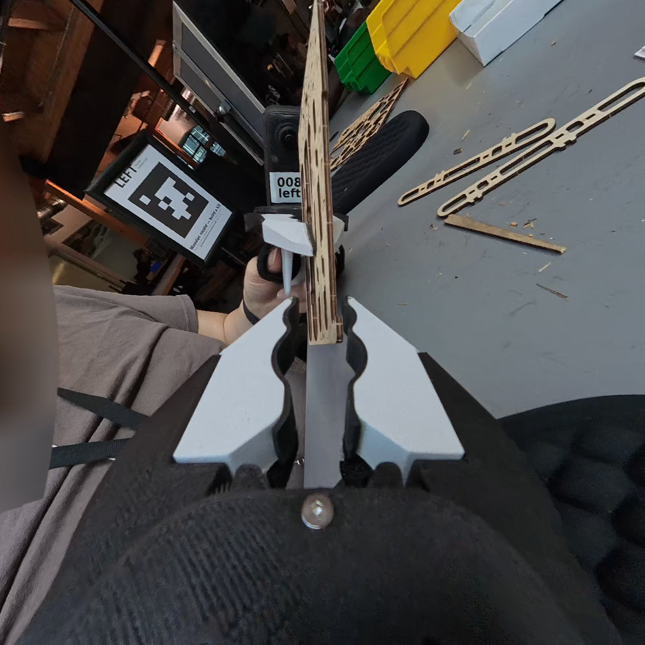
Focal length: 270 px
Along the viewing direction, how far away is the point at (202, 370)? Answer in centimetres. Digits only.
Answer:
8.7
Along the viewing direction, how far away is the point at (40, 170)? Answer in centimetres. Digits only.
Answer:
450.3
Along the viewing direction, how far away is the point at (478, 41)? Answer in centimetres. Digits only.
Answer:
29.6
Along the viewing direction, how far away is the point at (345, 354)? Answer in centimetres. Digits only.
Answer:
23.1
Along the viewing direction, how far away is the point at (445, 79)? Answer in centimetres. Digits only.
Answer:
37.4
